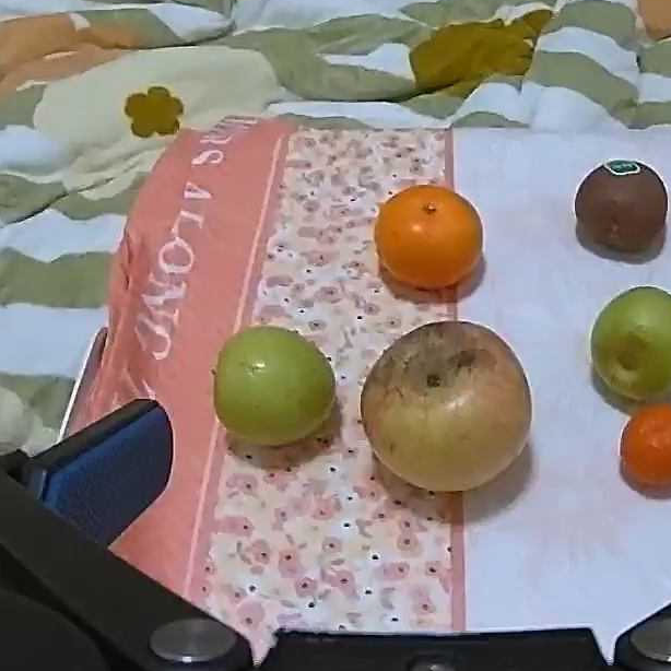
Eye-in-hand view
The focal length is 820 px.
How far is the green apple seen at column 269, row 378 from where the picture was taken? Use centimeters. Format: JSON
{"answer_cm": 34.2}
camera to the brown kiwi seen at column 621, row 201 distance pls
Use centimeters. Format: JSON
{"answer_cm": 44.7}
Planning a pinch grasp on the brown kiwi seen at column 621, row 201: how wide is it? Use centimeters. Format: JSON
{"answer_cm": 5.3}
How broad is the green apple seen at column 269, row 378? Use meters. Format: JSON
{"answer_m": 0.054}
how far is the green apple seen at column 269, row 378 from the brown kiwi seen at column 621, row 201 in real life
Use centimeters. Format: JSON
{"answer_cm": 21.8}
